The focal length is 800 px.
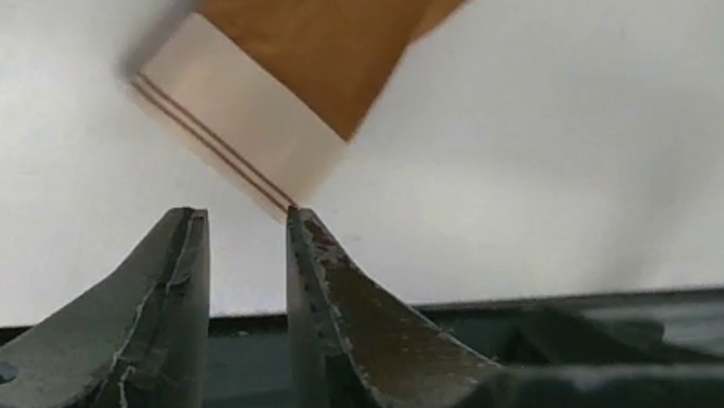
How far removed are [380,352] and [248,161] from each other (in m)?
0.202

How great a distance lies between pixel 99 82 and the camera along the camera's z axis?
0.855ft

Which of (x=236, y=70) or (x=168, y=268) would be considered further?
(x=236, y=70)

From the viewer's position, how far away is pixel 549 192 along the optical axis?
1.569 feet

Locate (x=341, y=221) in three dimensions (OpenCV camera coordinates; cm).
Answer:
(-0.8, 0.7, 37.5)

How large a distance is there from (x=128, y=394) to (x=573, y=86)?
1.326ft

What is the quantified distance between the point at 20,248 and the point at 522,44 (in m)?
0.250

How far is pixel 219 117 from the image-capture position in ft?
0.890

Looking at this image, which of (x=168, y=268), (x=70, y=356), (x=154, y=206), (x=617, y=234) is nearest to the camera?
(x=70, y=356)

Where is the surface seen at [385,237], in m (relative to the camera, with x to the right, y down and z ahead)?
(0.013, 0.015, 0.401)

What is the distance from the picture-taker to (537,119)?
433 mm

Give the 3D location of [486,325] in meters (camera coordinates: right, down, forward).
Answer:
(0.074, 0.070, 0.496)

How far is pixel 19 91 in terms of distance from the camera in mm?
244

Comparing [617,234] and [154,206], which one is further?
[617,234]

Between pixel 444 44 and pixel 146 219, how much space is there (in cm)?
15.2

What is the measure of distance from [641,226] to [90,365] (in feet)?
1.793

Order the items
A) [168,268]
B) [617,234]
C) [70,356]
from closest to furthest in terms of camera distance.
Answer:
[70,356]
[168,268]
[617,234]

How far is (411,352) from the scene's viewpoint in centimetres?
8.4

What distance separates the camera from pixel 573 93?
0.443 metres

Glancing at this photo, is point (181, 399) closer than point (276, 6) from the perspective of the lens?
Yes

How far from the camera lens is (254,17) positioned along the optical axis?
266 millimetres

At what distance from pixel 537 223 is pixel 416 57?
6.78 inches

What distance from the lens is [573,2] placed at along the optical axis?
40.2cm
